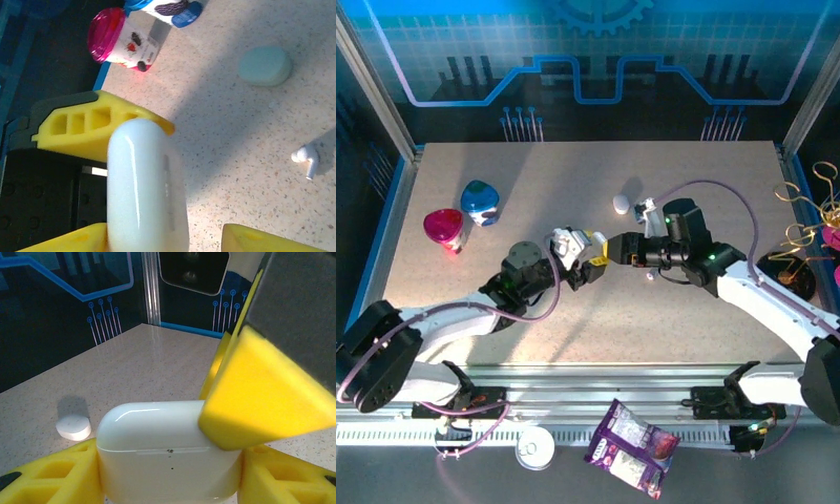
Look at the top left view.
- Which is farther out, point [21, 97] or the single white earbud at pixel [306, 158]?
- point [21, 97]
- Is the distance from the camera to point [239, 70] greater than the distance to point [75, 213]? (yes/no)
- yes
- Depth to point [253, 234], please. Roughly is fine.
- 8 centimetres
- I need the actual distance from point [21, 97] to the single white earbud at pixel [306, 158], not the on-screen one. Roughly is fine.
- 62 centimetres
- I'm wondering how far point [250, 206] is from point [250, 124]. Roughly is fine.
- 10 centimetres
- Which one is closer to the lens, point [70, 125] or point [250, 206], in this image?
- point [70, 125]
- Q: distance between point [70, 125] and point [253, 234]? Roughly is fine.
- 9 centimetres
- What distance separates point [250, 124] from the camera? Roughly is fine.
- 31 centimetres
